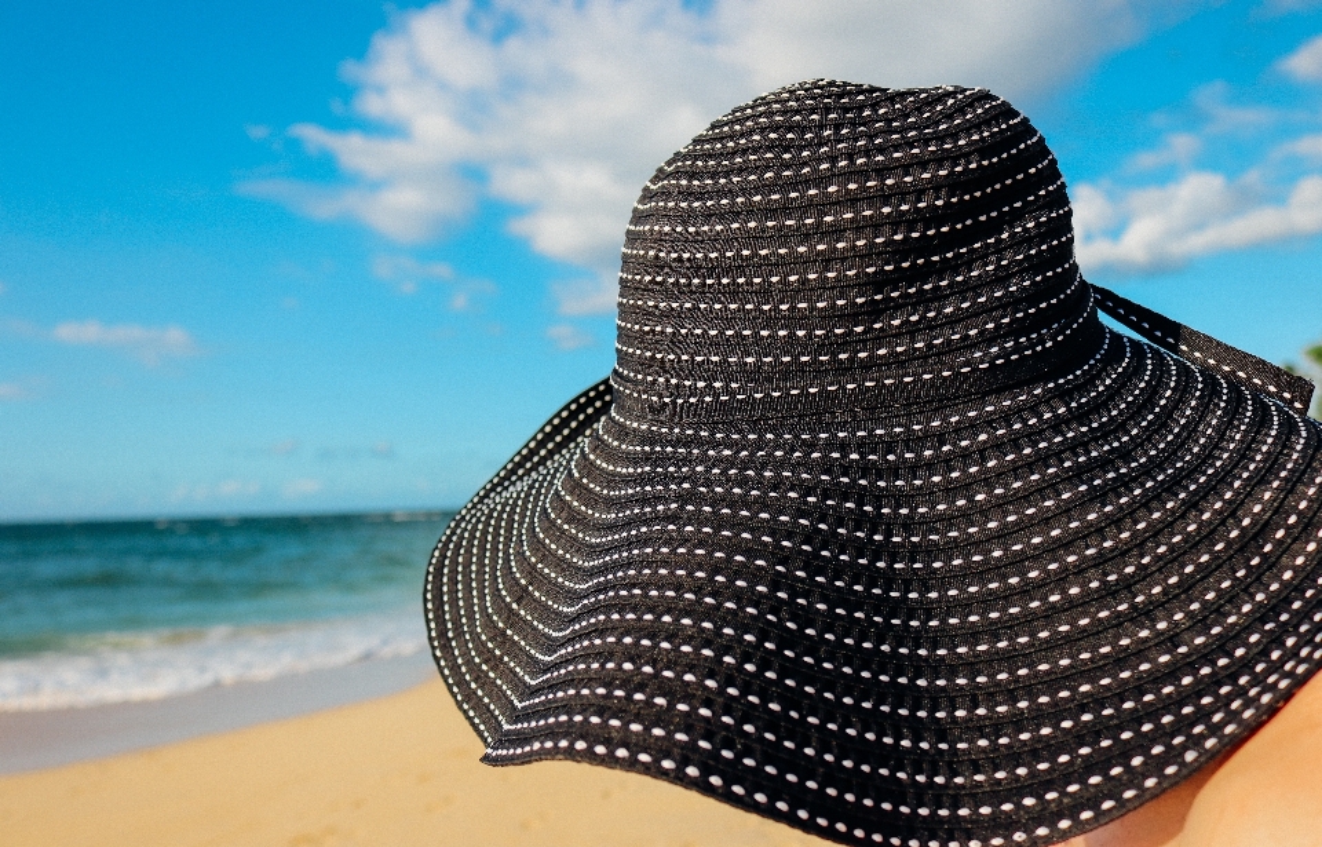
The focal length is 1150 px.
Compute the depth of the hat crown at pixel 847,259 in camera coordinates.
I'd say 44 centimetres.
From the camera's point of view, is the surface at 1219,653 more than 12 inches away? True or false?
true
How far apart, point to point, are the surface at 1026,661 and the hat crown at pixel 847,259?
I'd say 16 centimetres.
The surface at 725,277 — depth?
I'd say 45 centimetres.
